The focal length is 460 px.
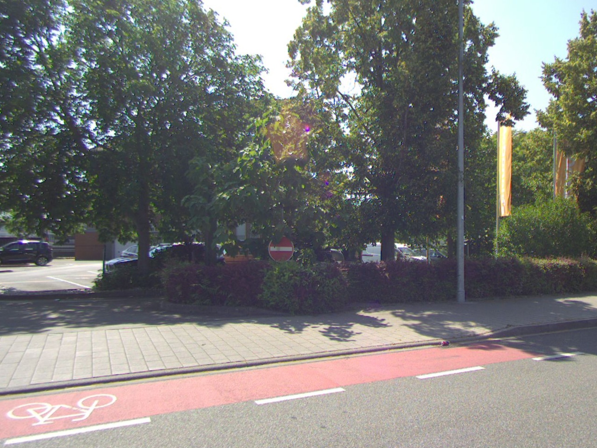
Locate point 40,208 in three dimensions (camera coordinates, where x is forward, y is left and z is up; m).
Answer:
(15.98, 8.30, 0.46)

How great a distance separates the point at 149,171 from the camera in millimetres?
16721

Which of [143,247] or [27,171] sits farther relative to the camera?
[143,247]

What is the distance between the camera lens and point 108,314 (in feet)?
30.8

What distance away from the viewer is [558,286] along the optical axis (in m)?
13.1

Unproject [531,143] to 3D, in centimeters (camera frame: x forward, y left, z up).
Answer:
(2051, -1081, 358)

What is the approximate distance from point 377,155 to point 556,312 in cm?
568

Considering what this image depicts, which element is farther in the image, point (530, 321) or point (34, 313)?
point (34, 313)

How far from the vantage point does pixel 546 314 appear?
891cm

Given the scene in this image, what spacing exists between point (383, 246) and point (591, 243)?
10.0m

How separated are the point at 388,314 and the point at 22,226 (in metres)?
14.5

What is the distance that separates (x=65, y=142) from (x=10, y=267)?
14.5m

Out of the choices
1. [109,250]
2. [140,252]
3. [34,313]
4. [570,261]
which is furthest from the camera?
[109,250]

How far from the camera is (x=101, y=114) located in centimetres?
1721

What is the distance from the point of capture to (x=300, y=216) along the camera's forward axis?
10.4 m

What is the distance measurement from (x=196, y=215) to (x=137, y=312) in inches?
97.2

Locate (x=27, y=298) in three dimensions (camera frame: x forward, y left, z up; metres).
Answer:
(13.50, 7.35, -1.97)

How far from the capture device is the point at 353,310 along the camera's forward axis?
9.67 m

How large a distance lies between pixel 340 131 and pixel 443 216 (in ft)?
12.4

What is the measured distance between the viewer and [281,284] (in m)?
9.60

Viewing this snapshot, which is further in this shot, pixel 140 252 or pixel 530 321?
pixel 140 252

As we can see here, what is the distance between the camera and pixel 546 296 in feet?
37.3

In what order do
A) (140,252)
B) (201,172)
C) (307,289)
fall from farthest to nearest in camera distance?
1. (140,252)
2. (201,172)
3. (307,289)
